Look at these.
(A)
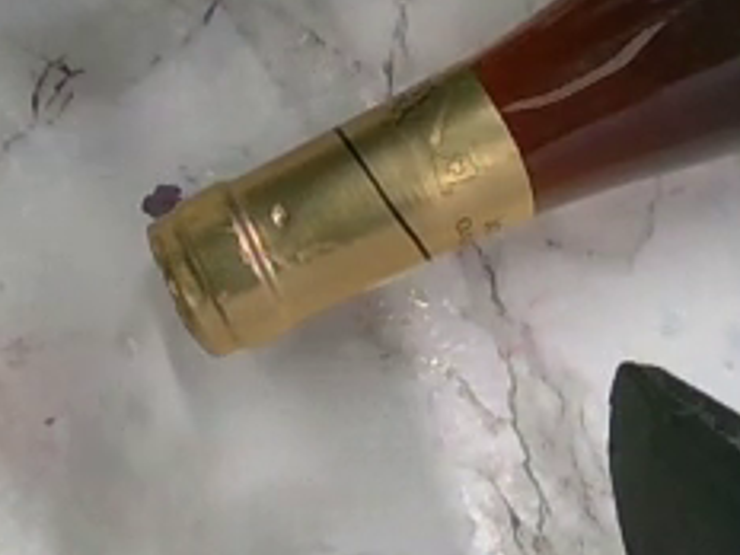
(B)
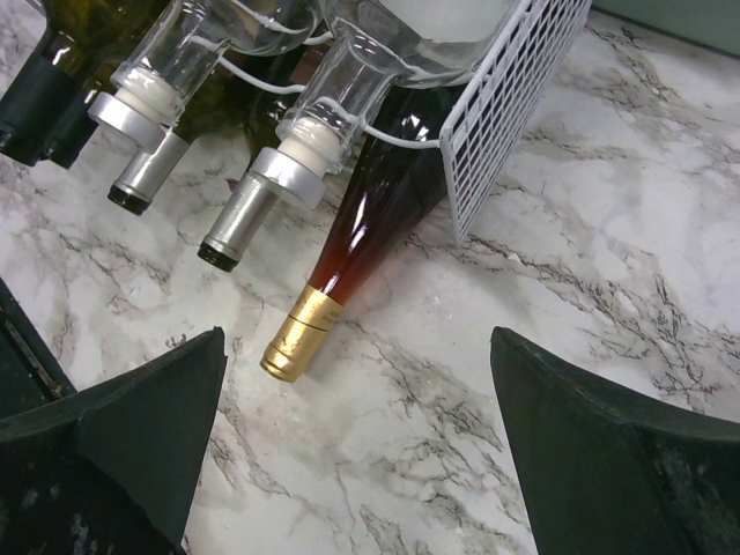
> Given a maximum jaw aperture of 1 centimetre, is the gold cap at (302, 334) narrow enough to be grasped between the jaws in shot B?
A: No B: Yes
A: No
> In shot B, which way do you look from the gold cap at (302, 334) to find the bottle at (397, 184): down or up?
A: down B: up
B: up
